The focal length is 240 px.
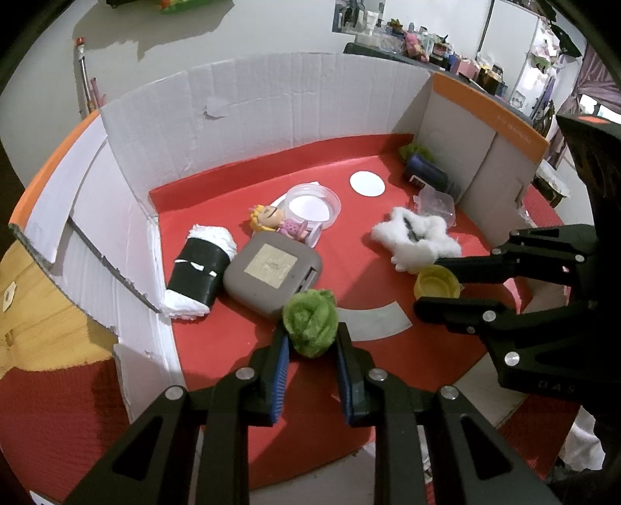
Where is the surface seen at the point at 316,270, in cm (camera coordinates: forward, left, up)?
(13.2, -0.3, -0.1)

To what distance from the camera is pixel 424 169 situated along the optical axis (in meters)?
0.192

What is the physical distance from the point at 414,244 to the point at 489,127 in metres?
0.132

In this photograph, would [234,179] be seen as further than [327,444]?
Yes

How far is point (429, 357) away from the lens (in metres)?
0.128

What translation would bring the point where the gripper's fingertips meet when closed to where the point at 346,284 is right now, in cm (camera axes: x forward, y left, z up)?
(1.7, -2.3, 2.5)

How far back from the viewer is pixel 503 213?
158 millimetres

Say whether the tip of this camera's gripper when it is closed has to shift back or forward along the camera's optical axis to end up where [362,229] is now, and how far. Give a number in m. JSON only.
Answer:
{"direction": "forward", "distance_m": 0.041}

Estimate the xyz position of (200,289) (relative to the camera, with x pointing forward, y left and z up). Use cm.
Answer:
(11.8, 5.9, -1.1)

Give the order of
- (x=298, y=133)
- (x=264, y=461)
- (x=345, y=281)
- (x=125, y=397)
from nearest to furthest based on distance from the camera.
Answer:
(x=125, y=397) < (x=264, y=461) < (x=345, y=281) < (x=298, y=133)

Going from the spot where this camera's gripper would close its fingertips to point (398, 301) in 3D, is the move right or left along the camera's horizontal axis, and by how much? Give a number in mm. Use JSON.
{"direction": "right", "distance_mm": 57}

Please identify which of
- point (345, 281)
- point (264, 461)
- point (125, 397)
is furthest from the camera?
point (345, 281)

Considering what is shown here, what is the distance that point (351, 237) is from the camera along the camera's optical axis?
0.549ft

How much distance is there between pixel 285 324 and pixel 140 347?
0.247 feet

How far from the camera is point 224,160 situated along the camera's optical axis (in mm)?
158

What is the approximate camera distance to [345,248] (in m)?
0.162

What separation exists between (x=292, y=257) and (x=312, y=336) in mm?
48

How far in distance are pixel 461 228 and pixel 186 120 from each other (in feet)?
0.772

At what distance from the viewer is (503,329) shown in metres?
0.085

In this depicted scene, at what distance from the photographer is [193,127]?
4.92 inches

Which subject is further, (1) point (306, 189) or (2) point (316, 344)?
(1) point (306, 189)

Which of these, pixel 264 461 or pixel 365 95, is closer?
pixel 264 461

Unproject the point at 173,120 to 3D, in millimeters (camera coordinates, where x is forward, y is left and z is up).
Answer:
(112, 88, 96)

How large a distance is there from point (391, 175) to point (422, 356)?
16.5 cm

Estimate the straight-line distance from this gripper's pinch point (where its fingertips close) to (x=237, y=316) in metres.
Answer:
0.043

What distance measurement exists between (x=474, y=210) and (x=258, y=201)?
0.200m

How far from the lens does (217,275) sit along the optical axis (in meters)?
0.125
